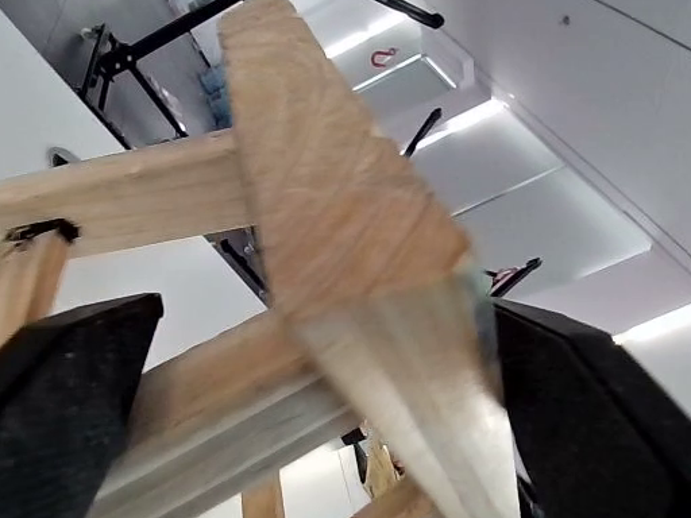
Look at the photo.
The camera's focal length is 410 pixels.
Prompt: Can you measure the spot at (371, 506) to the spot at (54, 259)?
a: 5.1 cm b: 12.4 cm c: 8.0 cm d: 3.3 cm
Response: b: 12.4 cm

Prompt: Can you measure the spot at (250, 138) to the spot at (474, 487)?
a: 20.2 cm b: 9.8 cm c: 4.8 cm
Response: b: 9.8 cm

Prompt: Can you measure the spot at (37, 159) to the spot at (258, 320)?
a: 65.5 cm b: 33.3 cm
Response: b: 33.3 cm

